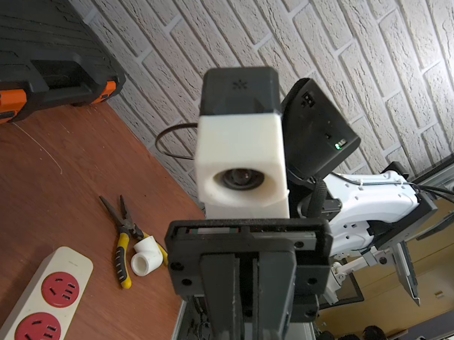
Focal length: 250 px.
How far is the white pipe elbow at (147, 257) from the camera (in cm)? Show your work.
Physical size ≈ 4.8 cm
Opposite edges: (139, 241), (154, 270)
Apparent size = √((154 - 139)² + (270 - 241)²) = 33 px
Depth = focal length × physical size / apparent size = 250 × 4.8 / 33 = 36.4 cm
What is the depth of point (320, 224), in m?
0.147
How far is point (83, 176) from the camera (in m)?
0.395
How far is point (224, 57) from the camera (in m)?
0.597
